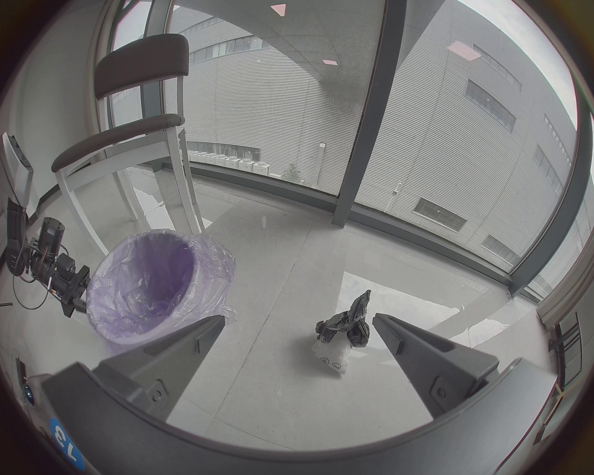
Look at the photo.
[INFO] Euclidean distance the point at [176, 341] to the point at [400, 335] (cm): 10.3
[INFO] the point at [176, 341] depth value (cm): 5.1
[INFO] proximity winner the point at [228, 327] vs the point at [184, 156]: point at [228, 327]
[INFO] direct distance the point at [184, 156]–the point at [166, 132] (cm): 34.0
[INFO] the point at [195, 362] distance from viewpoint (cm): 5.8
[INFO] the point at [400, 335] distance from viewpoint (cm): 6.3
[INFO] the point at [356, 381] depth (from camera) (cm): 30.3
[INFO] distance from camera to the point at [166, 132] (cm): 25.8
